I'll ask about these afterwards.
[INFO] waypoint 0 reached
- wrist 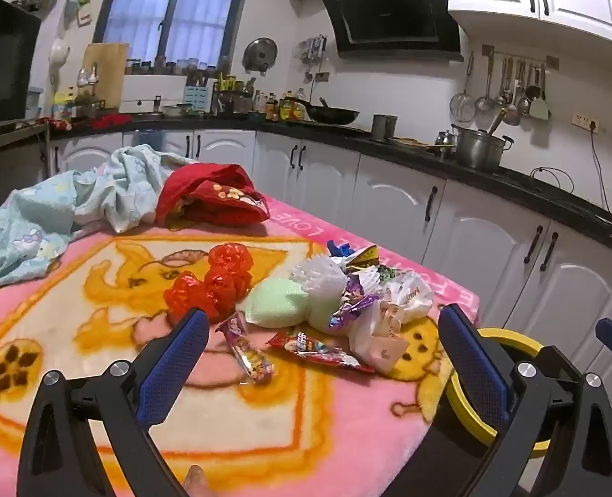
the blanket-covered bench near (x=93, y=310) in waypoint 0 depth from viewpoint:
270 millimetres
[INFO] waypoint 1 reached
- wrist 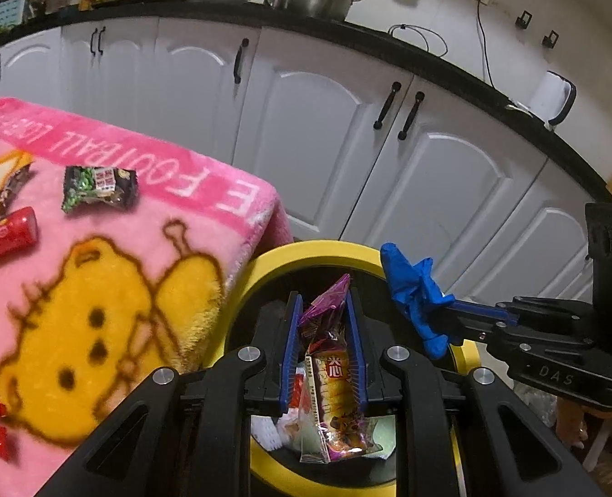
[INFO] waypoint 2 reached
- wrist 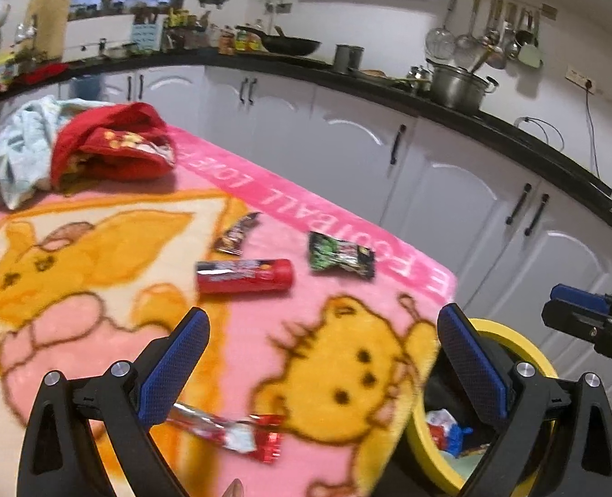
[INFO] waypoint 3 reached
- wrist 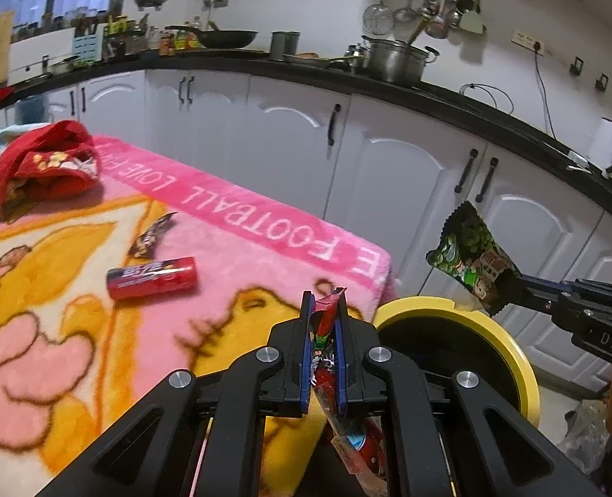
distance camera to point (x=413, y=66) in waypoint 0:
1298 millimetres
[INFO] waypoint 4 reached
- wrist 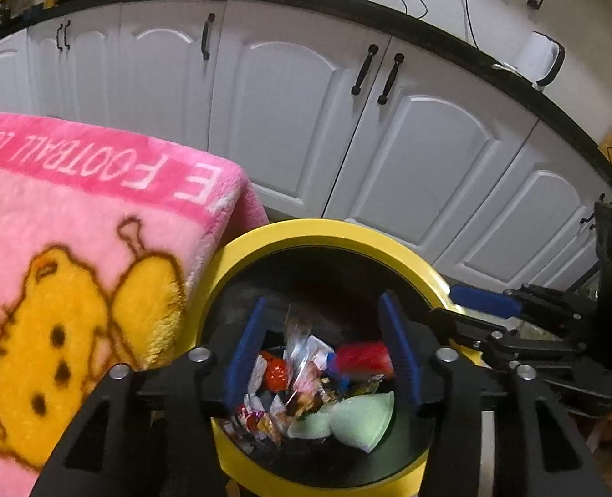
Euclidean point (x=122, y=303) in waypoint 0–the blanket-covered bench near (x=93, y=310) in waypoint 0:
43 millimetres
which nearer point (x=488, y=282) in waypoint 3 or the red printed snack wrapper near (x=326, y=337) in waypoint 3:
The red printed snack wrapper near (x=326, y=337) in waypoint 3
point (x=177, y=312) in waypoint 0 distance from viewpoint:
279 millimetres
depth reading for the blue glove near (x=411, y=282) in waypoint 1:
171 millimetres
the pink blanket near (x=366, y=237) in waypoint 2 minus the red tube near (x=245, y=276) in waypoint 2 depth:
135 millimetres
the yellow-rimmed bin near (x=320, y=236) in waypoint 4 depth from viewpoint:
284 millimetres
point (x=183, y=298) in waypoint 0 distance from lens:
281 millimetres
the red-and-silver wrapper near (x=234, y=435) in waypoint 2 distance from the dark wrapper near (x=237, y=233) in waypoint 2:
214 millimetres
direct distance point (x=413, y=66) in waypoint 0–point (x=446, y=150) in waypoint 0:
604 millimetres
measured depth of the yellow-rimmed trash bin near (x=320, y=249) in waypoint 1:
302 millimetres
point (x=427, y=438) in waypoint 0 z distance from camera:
241 millimetres
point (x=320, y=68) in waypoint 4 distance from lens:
526 millimetres
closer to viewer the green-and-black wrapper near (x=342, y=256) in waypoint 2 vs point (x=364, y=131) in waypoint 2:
The green-and-black wrapper near (x=342, y=256) in waypoint 2
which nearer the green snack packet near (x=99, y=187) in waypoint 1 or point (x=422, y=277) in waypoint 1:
Point (x=422, y=277) in waypoint 1
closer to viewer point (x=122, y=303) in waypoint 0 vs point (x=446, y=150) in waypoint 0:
Point (x=122, y=303) in waypoint 0
